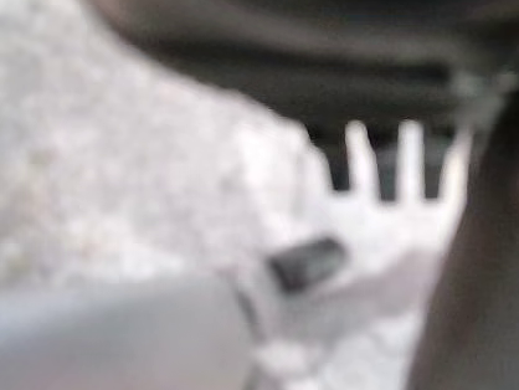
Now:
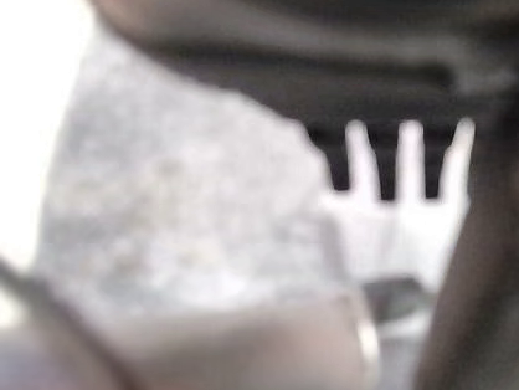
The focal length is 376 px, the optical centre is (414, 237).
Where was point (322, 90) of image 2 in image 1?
on the gripper
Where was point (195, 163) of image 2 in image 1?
[70, 149]
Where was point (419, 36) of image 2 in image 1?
on the gripper
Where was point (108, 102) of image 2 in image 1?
out of view
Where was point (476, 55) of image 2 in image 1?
on the gripper
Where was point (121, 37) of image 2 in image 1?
on the gripper
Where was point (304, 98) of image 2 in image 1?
on the gripper
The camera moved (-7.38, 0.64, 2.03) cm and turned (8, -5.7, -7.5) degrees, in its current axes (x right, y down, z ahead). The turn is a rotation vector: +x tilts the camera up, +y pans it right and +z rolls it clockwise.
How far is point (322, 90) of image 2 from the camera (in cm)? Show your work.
Same point in image 1: it moves with the camera, so can't triangulate
Depth ≈ 6.3 cm
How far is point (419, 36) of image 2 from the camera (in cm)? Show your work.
Same point in image 1: it moves with the camera, so can't triangulate
Depth ≈ 4.7 cm
